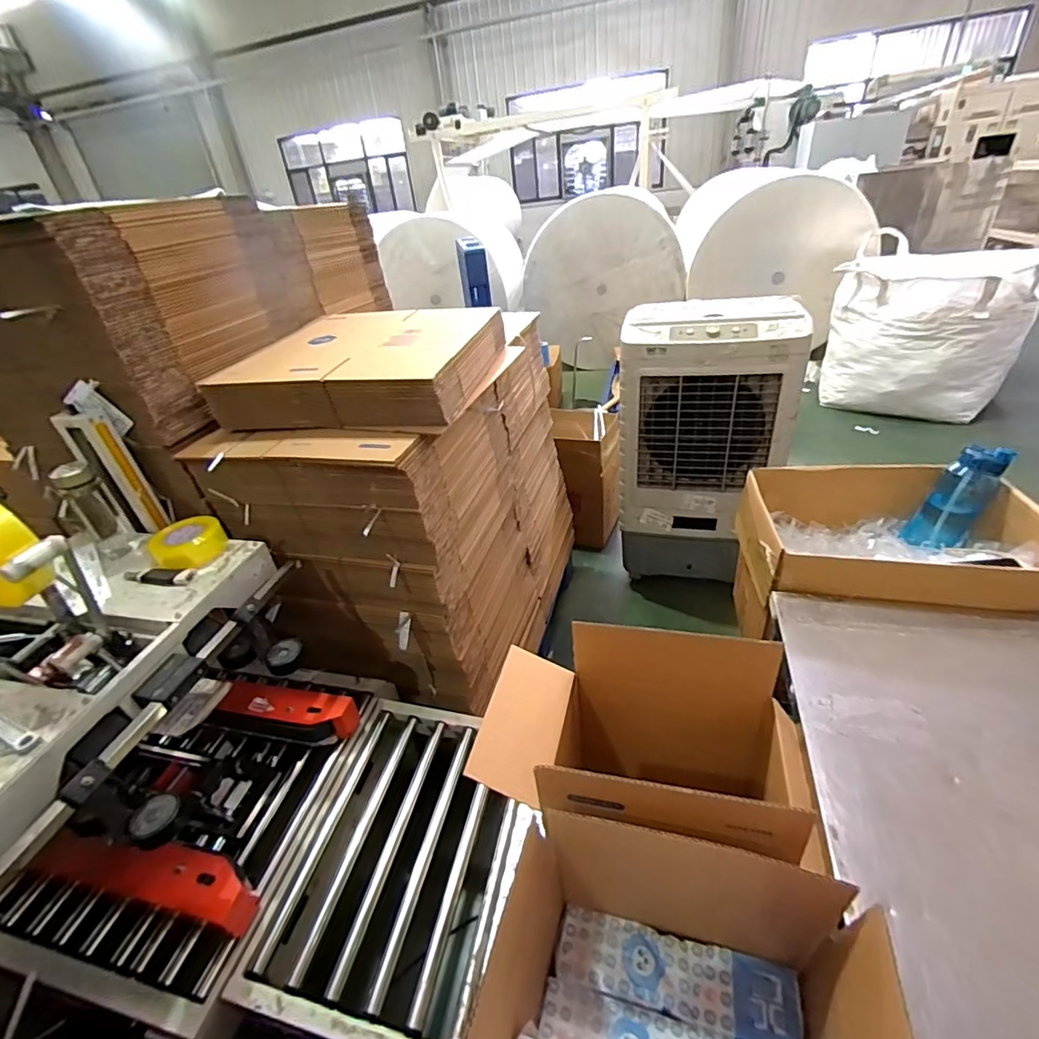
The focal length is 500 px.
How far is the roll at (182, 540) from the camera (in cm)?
116.8
